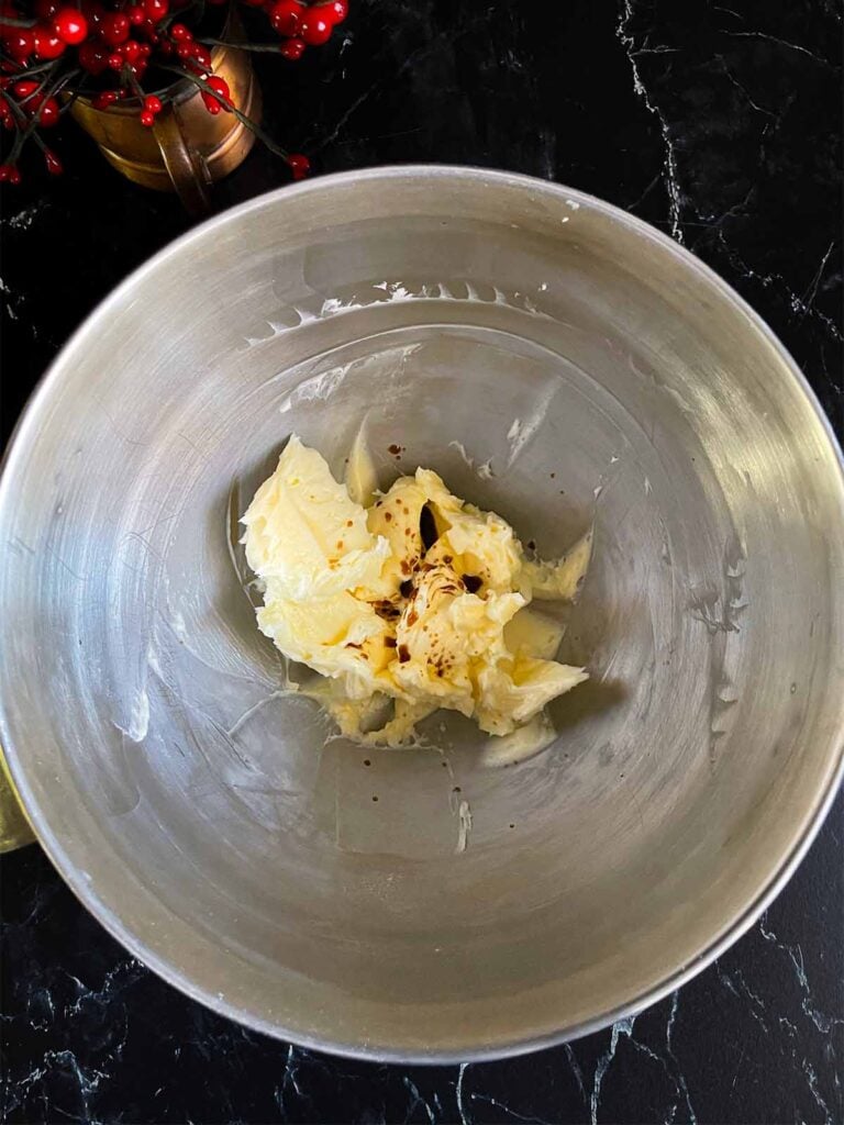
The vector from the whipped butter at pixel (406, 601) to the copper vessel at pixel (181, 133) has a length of 15 centimeters.
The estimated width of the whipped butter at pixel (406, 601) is 8 centimeters.
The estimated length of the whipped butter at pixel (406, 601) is 11 centimeters.
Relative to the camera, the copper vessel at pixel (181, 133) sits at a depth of 44 centimeters.
